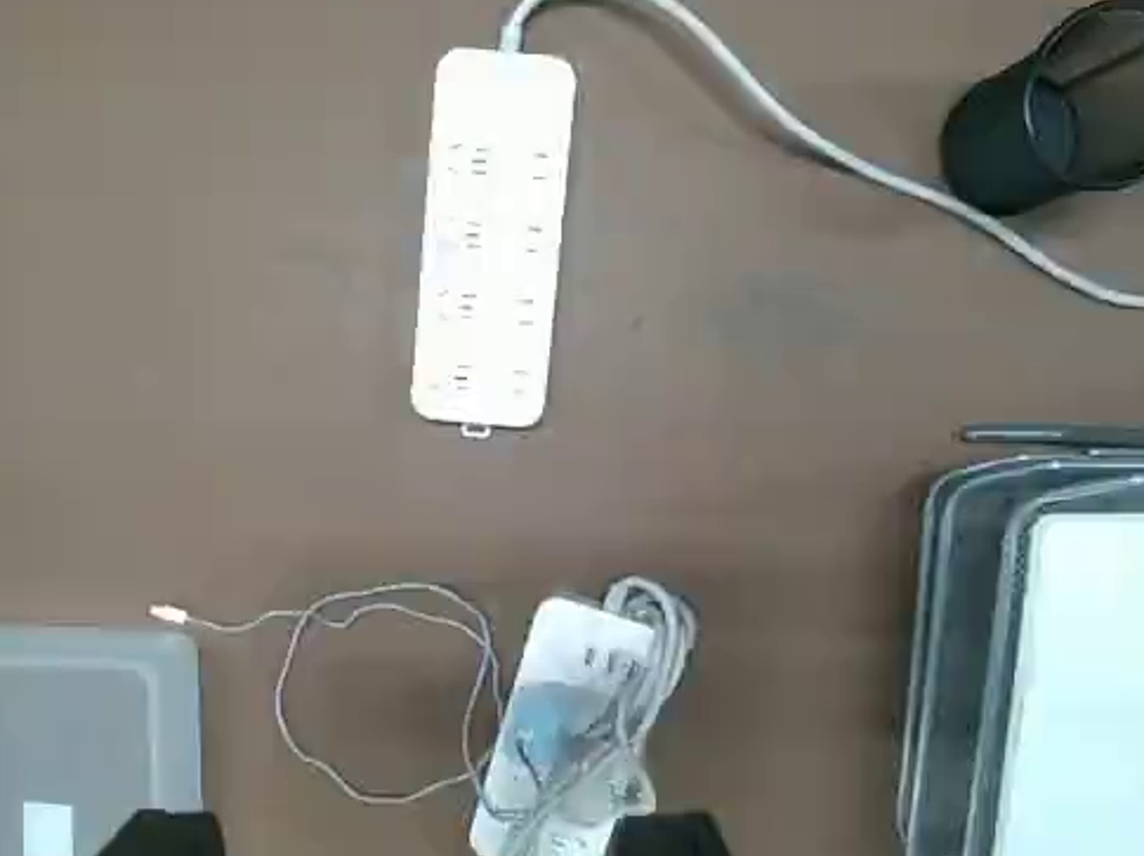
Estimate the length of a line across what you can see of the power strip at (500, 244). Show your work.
Physical size ≈ 8.2 cm
Edges: (422, 238), (560, 249)
Apparent size = √((560 - 422)² + (249 - 238)²) = 138 px
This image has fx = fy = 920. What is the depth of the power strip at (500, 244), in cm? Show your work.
Depth = focal length · physical size / apparent size = 920 · 8.2 / 138 = 54.7 cm
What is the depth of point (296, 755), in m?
0.617
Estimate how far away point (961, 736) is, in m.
0.565
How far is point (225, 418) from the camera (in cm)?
57.9
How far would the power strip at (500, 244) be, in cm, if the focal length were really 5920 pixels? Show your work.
Depth = focal length · physical size / apparent size = 5920 · 8.2 / 138 = 351.8 cm
